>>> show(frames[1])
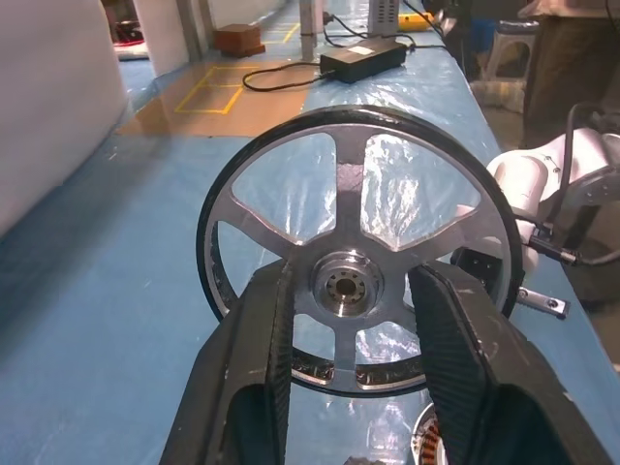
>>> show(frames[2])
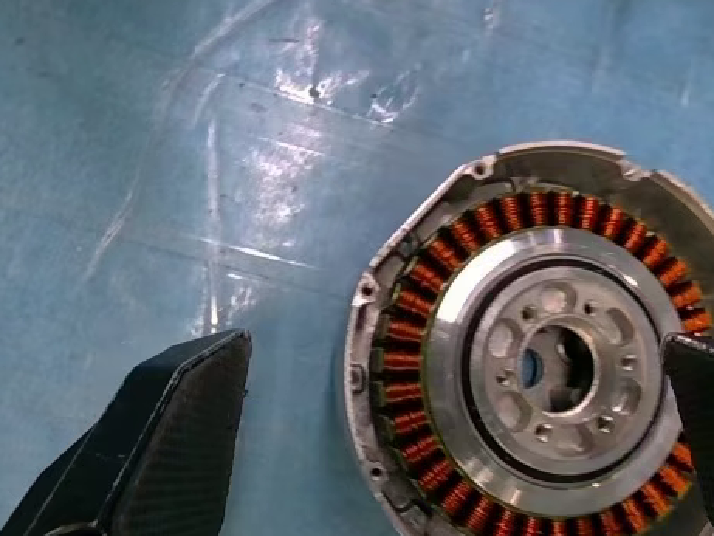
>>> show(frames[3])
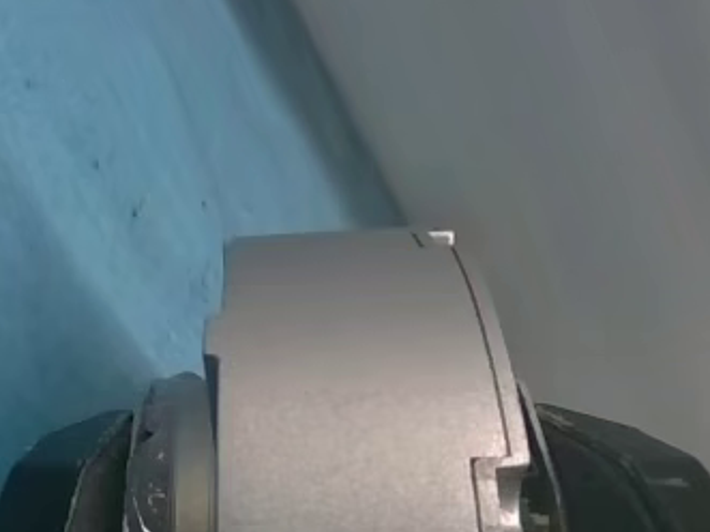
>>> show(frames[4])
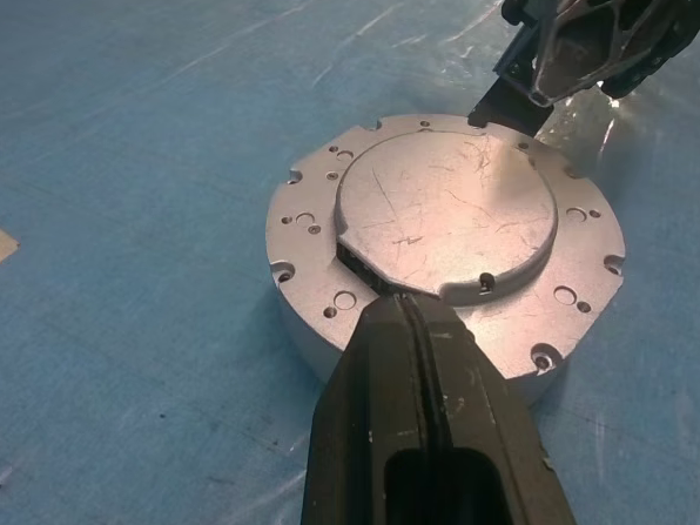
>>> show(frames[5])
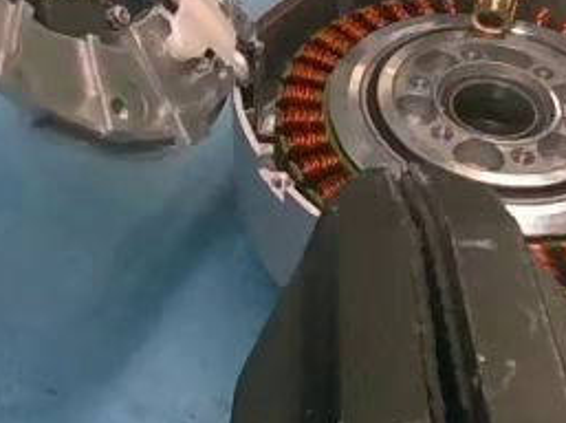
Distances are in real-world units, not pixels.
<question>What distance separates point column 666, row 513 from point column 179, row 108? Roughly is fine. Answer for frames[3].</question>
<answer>0.22 m.</answer>
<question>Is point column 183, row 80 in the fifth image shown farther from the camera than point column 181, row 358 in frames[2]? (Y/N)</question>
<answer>Y.</answer>
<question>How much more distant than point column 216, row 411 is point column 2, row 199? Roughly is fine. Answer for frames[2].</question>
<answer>0.04 m.</answer>
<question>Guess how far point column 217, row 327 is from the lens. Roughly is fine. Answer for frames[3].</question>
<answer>0.08 m.</answer>
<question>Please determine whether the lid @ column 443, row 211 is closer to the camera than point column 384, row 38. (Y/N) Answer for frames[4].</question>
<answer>Y.</answer>
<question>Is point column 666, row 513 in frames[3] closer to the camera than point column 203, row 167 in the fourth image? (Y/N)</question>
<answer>Y.</answer>
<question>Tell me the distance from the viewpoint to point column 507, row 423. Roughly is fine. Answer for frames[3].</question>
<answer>0.08 m.</answer>
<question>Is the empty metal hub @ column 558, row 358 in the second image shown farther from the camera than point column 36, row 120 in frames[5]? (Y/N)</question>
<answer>Y.</answer>
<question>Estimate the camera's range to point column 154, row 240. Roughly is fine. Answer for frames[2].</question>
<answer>0.13 m.</answer>
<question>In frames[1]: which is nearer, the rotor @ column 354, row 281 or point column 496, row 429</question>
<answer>Point column 496, row 429.</answer>
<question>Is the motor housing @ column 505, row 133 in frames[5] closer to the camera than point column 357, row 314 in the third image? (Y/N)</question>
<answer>N.</answer>
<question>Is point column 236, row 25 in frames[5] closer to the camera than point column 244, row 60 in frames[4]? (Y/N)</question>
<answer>Y.</answer>
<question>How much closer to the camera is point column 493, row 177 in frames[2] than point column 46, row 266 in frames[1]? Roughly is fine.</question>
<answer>0.32 m.</answer>
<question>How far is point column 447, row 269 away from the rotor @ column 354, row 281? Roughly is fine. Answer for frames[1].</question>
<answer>0.02 m.</answer>
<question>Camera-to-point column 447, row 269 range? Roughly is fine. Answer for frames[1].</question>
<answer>0.08 m.</answer>
